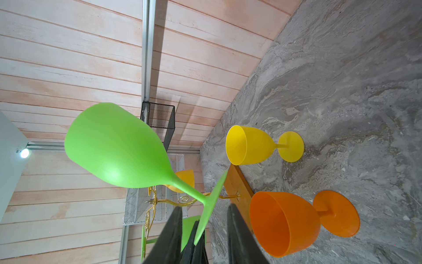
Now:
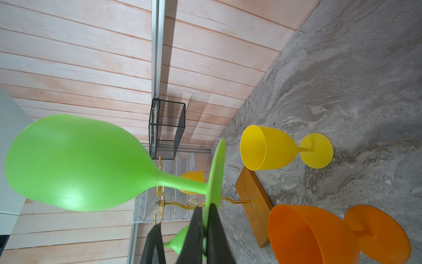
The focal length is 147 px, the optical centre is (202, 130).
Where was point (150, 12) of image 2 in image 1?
[140, 20]
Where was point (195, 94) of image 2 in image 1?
[184, 97]
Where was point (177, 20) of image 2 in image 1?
[166, 28]
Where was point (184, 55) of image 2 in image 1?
[172, 60]
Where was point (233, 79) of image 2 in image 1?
[219, 83]
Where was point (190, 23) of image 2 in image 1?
[178, 31]
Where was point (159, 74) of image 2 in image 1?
[149, 77]
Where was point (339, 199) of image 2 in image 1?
[309, 187]
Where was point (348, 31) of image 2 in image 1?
[313, 44]
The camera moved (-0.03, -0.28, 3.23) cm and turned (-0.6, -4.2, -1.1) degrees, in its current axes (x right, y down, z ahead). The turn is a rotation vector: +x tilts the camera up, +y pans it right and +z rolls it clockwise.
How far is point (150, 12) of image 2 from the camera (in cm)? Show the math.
In image 1: (140, 20)
Lens distortion: small, but non-square pixels can throw off triangulation
Depth ~ 39.0 cm
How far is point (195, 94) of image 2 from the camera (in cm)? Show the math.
In image 1: (184, 97)
Lens distortion: small
Without the rotation = (184, 97) rotated by (0.6, 4.2, 1.1) degrees = (195, 95)
Disparity in y = 95 - 94 = 1 px, too small to triangulate
Depth ~ 64.2 cm
